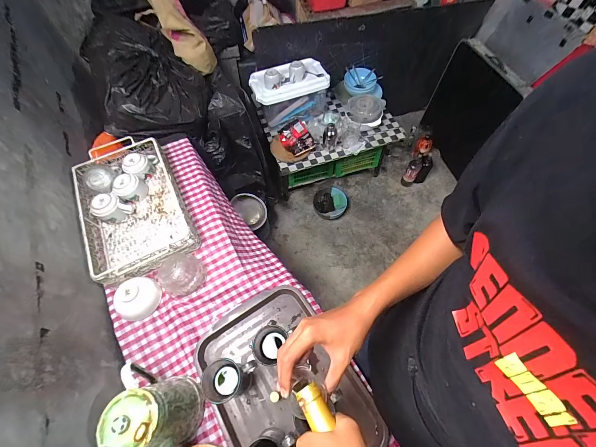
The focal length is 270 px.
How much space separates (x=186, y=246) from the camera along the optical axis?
74.4cm

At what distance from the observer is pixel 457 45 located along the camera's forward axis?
5.183 ft

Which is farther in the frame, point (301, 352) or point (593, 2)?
point (593, 2)

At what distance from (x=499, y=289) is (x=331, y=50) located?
1.623 meters

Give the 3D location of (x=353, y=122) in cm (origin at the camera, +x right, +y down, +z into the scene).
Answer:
(29.1, -52.5, 139.4)

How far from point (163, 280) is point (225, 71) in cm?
121.7

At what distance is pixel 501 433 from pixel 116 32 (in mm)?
1370

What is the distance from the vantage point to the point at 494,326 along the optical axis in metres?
0.244

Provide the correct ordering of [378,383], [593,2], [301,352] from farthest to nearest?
[593,2], [378,383], [301,352]

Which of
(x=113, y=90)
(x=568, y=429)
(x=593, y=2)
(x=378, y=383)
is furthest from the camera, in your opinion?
(x=593, y=2)

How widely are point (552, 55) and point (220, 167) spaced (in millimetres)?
1639

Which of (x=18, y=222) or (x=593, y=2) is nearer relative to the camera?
(x=18, y=222)

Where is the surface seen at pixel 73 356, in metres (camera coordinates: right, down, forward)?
(-0.449, 0.267, 0.535)

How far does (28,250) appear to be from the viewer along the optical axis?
0.550m

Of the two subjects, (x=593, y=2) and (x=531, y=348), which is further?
(x=593, y=2)

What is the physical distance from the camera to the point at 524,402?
23.1cm

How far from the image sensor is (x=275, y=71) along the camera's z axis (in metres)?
1.334

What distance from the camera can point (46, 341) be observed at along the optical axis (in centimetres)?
49.4

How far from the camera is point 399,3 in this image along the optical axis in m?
1.506

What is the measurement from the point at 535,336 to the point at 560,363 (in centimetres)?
2.1

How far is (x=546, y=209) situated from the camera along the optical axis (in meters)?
0.201

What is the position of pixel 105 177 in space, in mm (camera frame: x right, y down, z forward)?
(-586, -140, 816)

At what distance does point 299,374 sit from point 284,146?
1.211 meters
